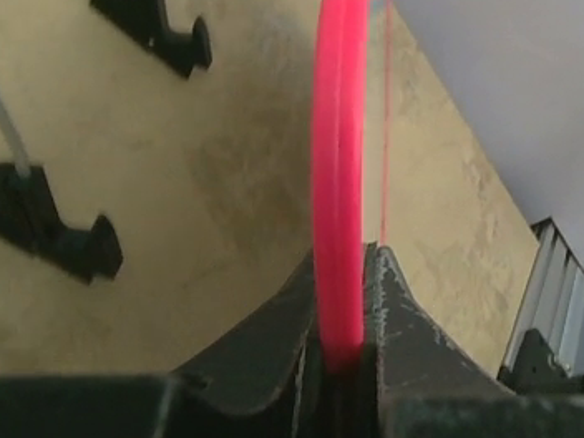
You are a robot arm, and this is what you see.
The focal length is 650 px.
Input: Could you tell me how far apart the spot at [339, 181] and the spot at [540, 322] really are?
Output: About 61.6 centimeters
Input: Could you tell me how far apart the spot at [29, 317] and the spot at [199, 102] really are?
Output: About 17.2 centimeters
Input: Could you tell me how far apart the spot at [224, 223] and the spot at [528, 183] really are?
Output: About 47.3 centimeters
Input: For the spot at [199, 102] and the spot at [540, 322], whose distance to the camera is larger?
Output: The spot at [540, 322]
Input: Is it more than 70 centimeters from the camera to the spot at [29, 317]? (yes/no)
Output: No
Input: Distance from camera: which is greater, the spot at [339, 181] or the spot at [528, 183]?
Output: The spot at [528, 183]
